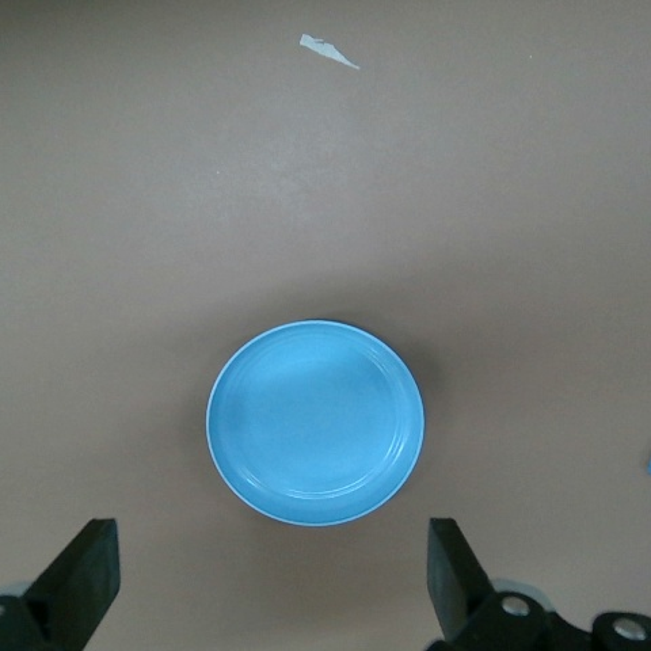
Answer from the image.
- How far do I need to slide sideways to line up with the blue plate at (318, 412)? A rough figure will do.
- 19 mm right.
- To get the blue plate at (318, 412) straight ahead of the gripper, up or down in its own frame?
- Down.
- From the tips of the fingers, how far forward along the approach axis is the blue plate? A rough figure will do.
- 328 mm.
